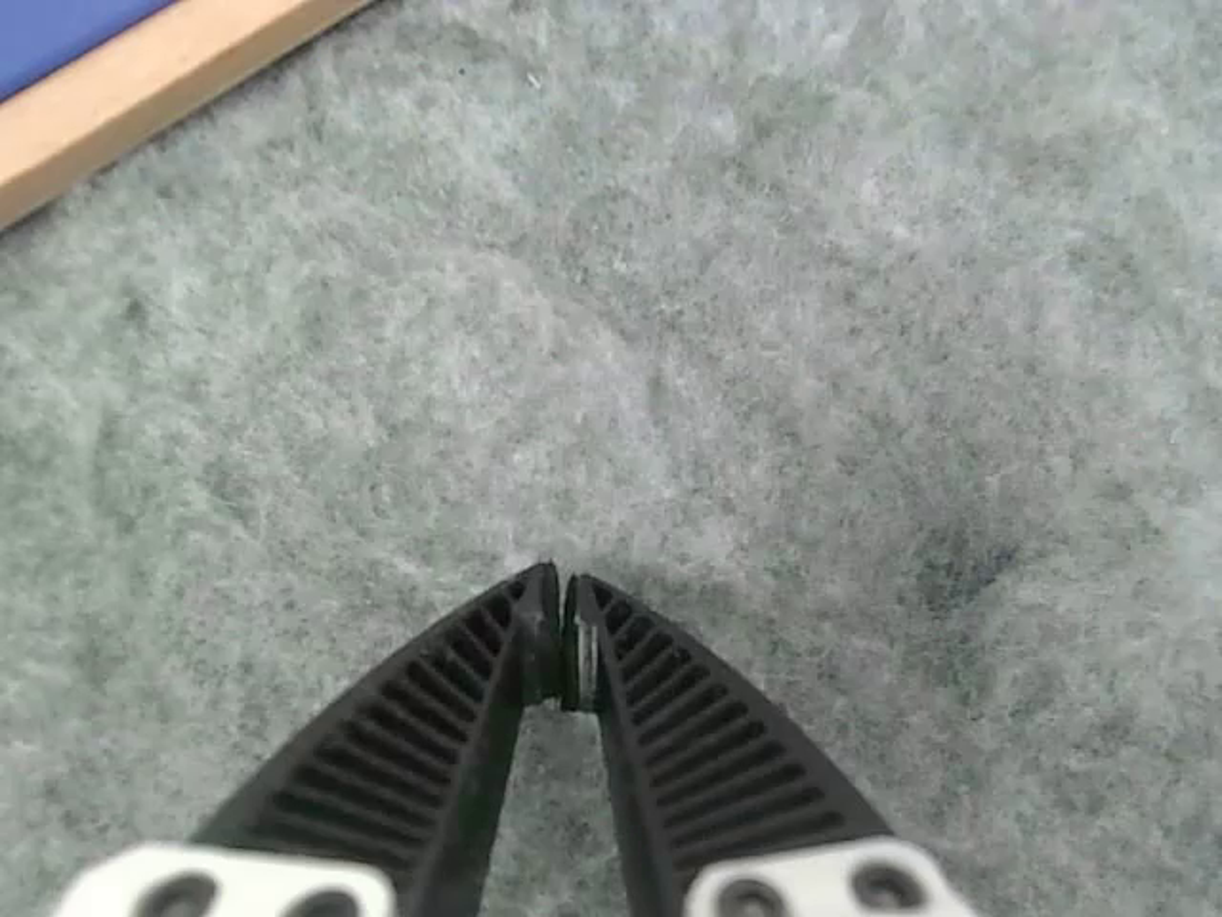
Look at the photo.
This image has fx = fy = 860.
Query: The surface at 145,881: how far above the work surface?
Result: 5.8 cm
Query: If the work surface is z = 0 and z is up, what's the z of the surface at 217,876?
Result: 5.7 cm
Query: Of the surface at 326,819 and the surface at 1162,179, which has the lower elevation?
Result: The surface at 1162,179
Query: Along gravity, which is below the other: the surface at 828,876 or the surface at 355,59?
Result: The surface at 355,59
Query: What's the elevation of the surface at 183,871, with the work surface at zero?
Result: 5.7 cm
